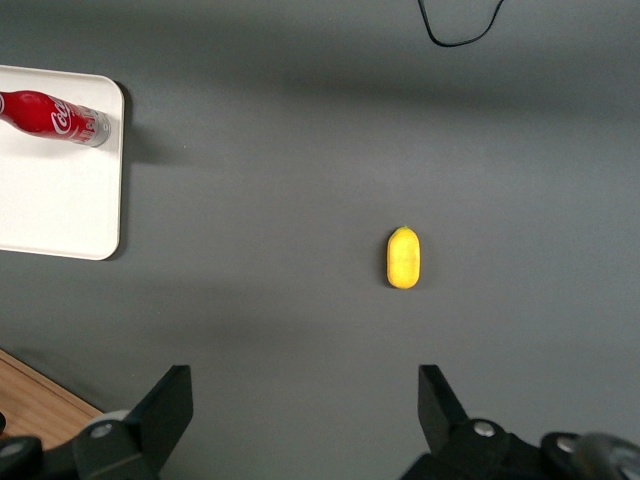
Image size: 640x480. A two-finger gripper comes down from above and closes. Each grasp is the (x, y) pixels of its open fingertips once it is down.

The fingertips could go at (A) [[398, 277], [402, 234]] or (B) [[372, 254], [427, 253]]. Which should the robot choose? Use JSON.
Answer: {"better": "B", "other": "too_narrow"}

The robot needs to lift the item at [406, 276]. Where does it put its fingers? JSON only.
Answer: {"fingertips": [[378, 255], [422, 256]]}

